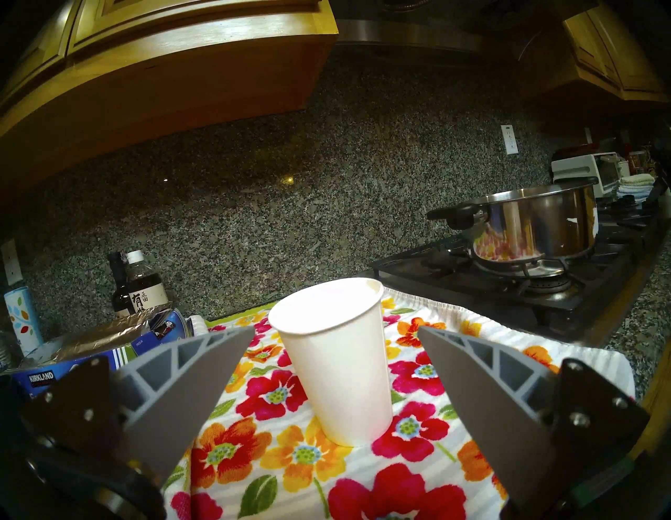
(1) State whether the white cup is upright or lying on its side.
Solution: Upright
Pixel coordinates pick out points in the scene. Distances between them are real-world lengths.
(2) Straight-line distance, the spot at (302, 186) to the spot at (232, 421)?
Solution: distance from the spot at (302, 186) to the spot at (232, 421) is roughly 54.5 cm
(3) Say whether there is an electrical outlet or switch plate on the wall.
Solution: Yes, there is
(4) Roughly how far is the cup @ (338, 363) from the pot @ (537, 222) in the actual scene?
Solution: distance from the cup @ (338, 363) to the pot @ (537, 222) is roughly 28.7 cm
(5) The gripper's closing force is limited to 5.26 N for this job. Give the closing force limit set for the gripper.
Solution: 5.26 N
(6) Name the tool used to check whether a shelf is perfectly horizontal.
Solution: A spirit level
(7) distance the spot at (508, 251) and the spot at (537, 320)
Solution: Taking depth into account, the spot at (508, 251) and the spot at (537, 320) are 10.3 cm apart.
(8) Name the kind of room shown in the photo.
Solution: A kitchen
